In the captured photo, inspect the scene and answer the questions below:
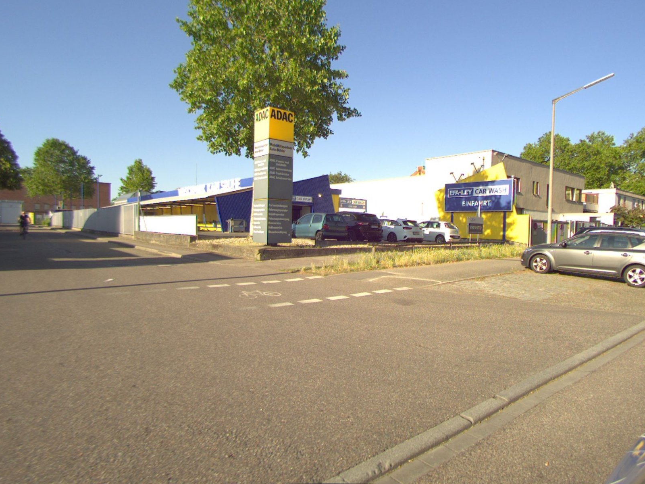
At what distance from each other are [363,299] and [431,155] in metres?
32.9

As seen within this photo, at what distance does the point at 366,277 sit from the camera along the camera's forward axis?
35.4ft

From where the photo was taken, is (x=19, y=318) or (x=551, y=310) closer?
(x=19, y=318)

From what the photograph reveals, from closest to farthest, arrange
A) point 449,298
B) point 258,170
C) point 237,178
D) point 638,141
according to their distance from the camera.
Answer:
point 449,298 → point 258,170 → point 237,178 → point 638,141

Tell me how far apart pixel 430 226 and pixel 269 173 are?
12.8 m

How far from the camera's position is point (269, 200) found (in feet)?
50.2

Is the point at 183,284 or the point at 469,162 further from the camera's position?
the point at 469,162

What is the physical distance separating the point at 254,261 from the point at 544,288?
28.8ft

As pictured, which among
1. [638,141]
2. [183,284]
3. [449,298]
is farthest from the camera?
[638,141]

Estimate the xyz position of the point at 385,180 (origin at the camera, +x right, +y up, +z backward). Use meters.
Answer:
(6.89, 6.35, -43.06)

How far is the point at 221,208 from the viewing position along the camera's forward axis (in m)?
31.4

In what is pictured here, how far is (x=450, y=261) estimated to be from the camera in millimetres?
15022

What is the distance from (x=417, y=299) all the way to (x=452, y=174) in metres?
30.9

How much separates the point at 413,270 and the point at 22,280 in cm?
992

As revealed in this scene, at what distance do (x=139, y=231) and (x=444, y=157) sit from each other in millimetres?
26614

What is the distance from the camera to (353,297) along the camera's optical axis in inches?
325

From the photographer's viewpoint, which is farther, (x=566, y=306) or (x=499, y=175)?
(x=499, y=175)

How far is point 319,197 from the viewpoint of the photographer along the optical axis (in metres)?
37.3

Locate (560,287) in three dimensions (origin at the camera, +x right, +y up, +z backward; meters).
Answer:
(6.12, -1.13, -10.16)

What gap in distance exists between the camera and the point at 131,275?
10.2 m

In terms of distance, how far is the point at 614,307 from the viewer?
26.6 feet

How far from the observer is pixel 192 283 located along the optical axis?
925cm

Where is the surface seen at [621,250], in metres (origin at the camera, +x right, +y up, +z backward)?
(8.76, -0.24, -11.49)
